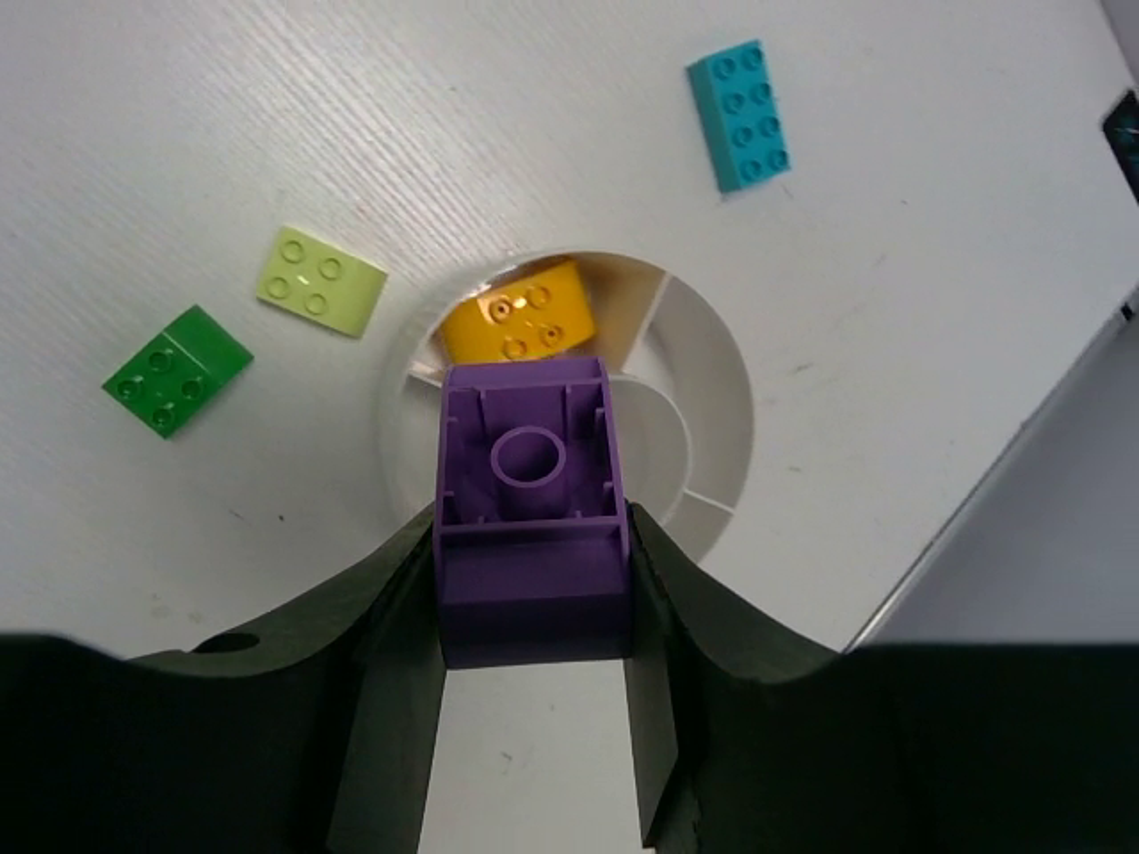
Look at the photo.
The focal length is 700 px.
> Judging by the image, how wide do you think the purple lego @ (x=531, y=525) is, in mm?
Approximately 33 mm.
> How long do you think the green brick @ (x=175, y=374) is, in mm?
Approximately 48 mm.
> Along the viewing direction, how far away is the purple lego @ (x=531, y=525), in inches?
Approximately 4.5 in.
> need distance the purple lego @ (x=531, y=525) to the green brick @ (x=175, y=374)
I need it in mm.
Approximately 232 mm.
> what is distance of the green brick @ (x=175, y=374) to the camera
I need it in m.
Approximately 0.283 m.
